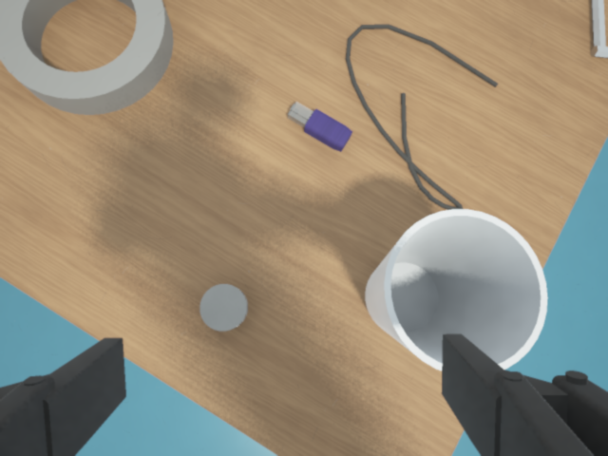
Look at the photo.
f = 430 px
From the camera's point of view, is the cup at column 460, row 288 more than 20 in away? Answer yes or no.
no
Quick one: depth of the plug at column 320, row 126?
12 in
How far does the cup at column 460, row 288 sit from the plug at column 320, row 126?
6 in
So how far away from us is the cap at column 223, row 307 in this picture?
11 in
If you measured straight from pixel column 153, row 140 to the cap at column 223, row 307 with a ruler, what would you get?
5 in
what is distance of the hex key at column 598, row 29 to the camera
13 in
Work out how far pixel column 363, row 144 is from the camera's viewpoint.
12 in
how far is pixel column 46, row 370 from the hex key at column 598, row 29 in real life
53 in
